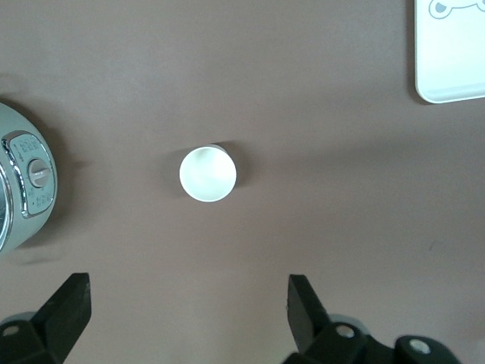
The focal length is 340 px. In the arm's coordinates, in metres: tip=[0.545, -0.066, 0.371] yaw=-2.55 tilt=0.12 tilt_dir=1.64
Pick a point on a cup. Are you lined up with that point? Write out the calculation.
Cup: pixel (208, 169)
Spot straight below the gripper: (217, 163)
Gap right in the image ≈ -0.013 m
Gap up in the image ≈ -0.009 m
Image right, in the arm's axes = (cos(yaw), sin(yaw)) = (cos(-2.55), sin(-2.55)) = (-0.830, -0.558)
Image up, in the arm's axes = (-sin(yaw), cos(yaw)) = (0.558, -0.830)
Move = gap right * image right + gap up * image up = -0.013 * (-0.830, -0.558) + (-0.009) * (0.558, -0.830) = (0.006, 0.015) m
Goal = tip + move = (0.545, -0.066) + (0.006, 0.015) = (0.551, -0.051) m
Distance to move = sqrt(0.006^2 + 0.015^2) = 0.016 m
Lined up (within 0.02 m)? 0.016 < 0.02, so yes
